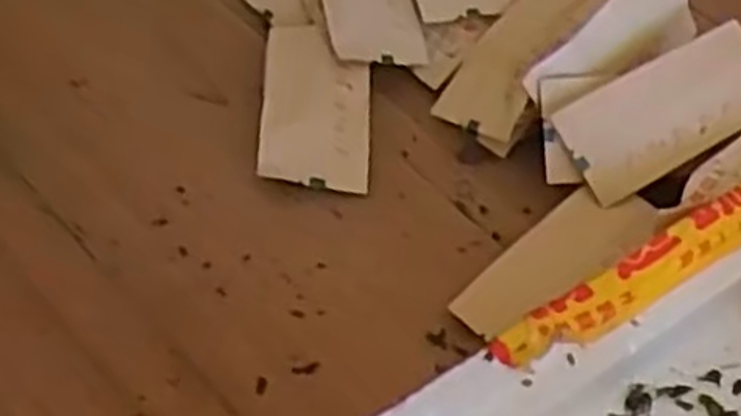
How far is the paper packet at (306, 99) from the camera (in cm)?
54.2
